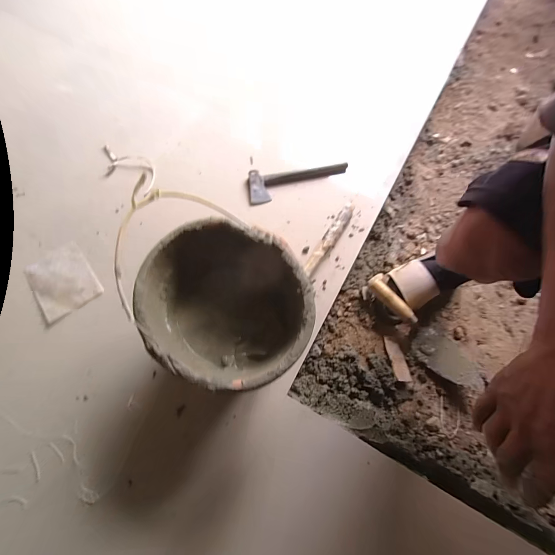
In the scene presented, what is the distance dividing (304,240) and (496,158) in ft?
2.14

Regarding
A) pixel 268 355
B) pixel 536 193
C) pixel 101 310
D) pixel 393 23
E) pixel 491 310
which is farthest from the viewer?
pixel 393 23

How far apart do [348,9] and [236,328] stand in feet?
5.95

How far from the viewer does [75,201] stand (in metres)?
0.69

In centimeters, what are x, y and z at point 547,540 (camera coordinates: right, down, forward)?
(48.0, 46.8, 48.6)

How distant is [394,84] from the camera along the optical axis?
5.096ft

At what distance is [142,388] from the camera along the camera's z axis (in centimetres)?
54.4

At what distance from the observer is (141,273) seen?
43.6cm

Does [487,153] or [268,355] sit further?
[487,153]

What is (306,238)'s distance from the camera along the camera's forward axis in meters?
0.68

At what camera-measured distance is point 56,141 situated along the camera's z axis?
2.468ft

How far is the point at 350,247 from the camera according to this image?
2.206 ft

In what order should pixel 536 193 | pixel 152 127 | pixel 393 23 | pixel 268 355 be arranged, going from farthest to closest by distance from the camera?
pixel 393 23 → pixel 152 127 → pixel 268 355 → pixel 536 193

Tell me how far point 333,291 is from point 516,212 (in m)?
0.39

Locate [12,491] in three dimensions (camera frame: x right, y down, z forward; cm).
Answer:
(-45.7, 36.9, 47.1)

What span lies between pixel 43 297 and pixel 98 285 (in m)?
0.11

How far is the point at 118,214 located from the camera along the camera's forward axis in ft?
2.25

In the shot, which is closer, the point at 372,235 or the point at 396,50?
the point at 372,235

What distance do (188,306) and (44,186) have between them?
54.0 centimetres

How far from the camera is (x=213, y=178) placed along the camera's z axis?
735 mm

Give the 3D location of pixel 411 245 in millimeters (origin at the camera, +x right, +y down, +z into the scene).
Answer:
(350, -83, 713)

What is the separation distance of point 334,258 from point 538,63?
1128 mm

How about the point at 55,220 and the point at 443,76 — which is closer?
the point at 55,220
